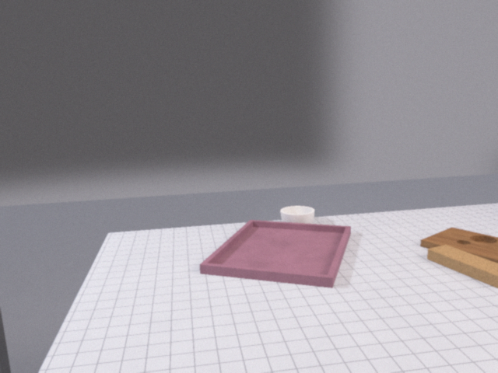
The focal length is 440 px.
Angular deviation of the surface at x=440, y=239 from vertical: 90°
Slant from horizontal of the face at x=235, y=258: 0°
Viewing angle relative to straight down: 78°
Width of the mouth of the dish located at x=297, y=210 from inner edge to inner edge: 2.2 inches
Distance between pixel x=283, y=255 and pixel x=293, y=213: 7.8 inches
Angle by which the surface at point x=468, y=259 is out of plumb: 89°
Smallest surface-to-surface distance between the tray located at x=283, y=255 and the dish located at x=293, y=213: 0.2 inches
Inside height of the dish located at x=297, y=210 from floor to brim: 0.8 inches
